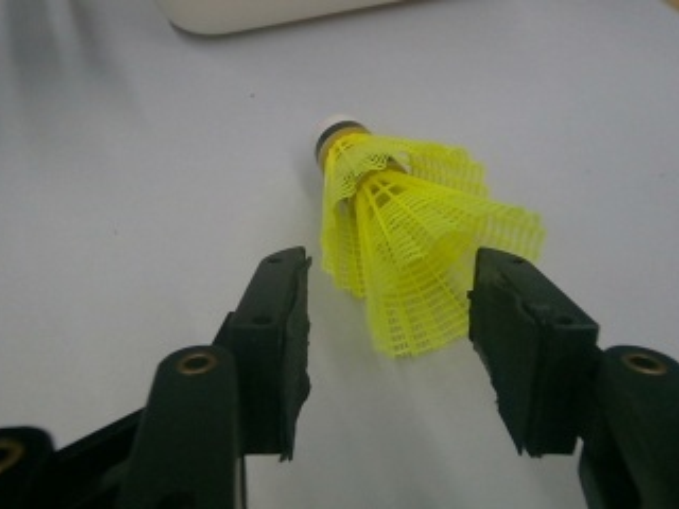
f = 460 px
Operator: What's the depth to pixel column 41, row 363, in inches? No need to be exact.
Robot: 6 inches
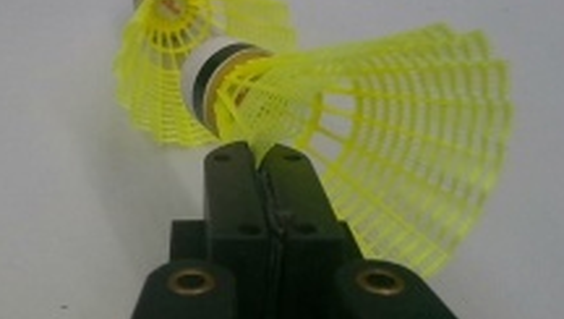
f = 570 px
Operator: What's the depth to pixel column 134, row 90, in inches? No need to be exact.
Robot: 8 inches
